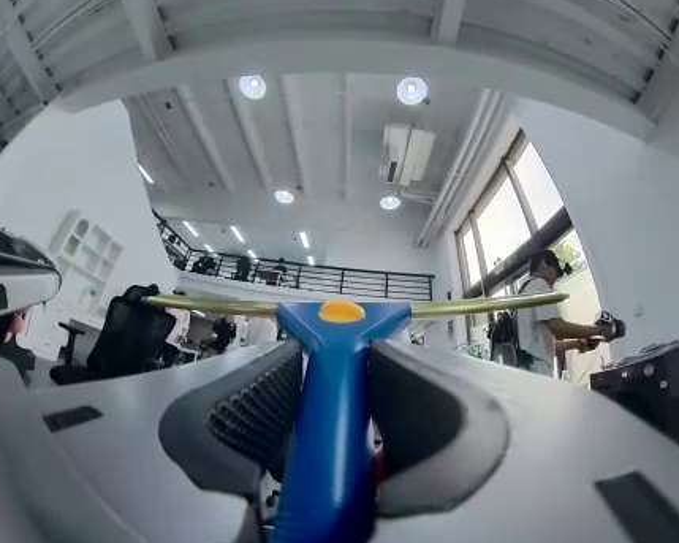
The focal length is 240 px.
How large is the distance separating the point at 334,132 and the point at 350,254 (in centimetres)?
349.3

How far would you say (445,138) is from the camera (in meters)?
4.631

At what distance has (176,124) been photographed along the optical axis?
498.2cm

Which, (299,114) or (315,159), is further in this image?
(315,159)

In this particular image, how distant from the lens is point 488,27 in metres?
0.849

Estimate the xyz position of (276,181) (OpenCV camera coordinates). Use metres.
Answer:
(-2.096, -2.908, 7.288)

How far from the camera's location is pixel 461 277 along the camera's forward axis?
5.770 meters

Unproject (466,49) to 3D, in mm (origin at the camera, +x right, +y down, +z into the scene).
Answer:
(735, -1195, 887)

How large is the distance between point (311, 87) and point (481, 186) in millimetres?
4485

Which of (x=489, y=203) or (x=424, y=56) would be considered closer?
(x=424, y=56)

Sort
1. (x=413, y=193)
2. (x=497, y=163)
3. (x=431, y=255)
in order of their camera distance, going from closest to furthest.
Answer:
(x=497, y=163) → (x=413, y=193) → (x=431, y=255)

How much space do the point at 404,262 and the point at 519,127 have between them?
4.576 metres

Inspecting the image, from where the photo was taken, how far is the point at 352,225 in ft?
23.974

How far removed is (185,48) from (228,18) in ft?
1.340

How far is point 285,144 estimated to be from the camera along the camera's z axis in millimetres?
5978

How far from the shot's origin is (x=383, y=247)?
23.345ft

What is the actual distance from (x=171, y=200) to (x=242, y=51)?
332.91 inches

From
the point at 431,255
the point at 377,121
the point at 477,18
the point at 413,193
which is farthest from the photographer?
the point at 431,255

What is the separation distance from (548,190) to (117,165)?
267.37 inches

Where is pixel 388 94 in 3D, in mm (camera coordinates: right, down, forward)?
(1073, -3675, 4103)

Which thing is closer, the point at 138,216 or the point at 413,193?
the point at 138,216

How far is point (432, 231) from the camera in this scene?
6.597 metres

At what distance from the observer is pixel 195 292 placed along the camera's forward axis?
21.481 feet
